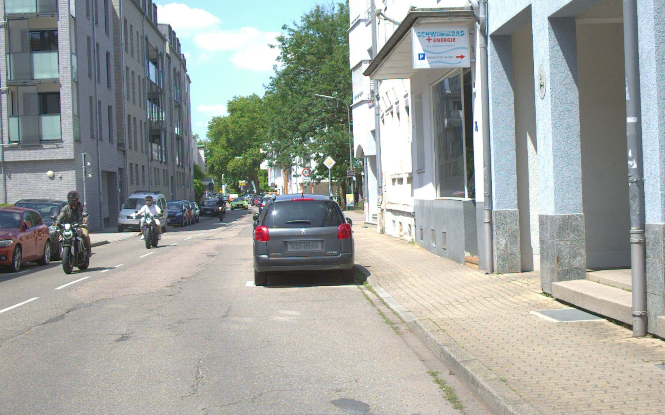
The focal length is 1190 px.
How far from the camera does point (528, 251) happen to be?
714 inches

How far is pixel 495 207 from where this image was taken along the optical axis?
18216mm

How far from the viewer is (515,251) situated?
59.3ft

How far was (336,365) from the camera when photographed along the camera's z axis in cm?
1083

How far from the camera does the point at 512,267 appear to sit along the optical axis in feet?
59.0

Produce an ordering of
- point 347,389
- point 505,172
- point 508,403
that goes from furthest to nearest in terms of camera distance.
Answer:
1. point 505,172
2. point 347,389
3. point 508,403

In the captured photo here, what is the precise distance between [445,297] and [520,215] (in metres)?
2.41

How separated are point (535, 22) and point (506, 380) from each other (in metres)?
8.28

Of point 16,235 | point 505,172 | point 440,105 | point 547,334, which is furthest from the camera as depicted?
point 16,235

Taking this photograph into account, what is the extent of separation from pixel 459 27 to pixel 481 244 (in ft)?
12.5

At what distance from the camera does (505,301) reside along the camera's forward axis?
49.6 ft

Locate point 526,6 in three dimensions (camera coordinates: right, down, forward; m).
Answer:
(2.61, -2.60, 15.77)

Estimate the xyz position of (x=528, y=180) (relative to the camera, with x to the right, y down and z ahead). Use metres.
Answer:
(3.06, -0.36, 18.29)

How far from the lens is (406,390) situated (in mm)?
9462

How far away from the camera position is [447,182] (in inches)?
963

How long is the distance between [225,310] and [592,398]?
8.58 m

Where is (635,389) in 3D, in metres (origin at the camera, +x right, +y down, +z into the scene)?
(2.12, 1.29, 8.27)

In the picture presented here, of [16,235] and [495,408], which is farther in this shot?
[16,235]

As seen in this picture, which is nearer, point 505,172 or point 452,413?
point 452,413

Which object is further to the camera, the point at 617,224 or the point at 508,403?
the point at 617,224

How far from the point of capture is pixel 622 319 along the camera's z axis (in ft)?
37.9

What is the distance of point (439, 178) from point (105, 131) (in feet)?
118

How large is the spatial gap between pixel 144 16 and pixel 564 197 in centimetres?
6301
